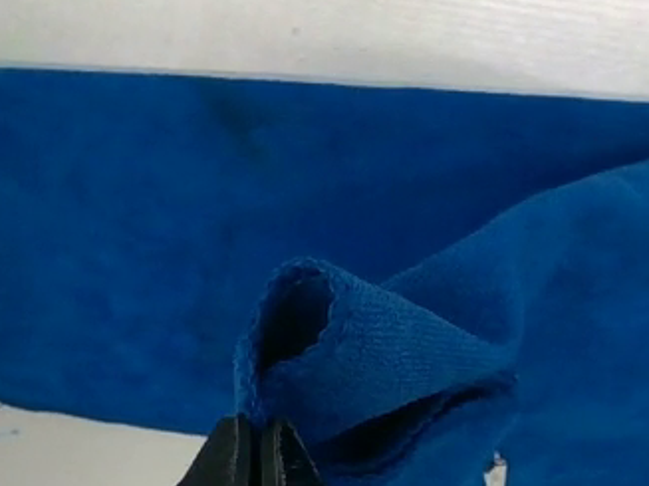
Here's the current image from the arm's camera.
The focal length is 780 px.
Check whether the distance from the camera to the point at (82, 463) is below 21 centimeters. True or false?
False
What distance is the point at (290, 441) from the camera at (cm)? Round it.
About 13 centimeters
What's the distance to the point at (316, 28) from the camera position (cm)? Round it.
About 27 centimeters
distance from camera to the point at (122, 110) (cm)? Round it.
About 28 centimeters
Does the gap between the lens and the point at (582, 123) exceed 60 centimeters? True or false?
False
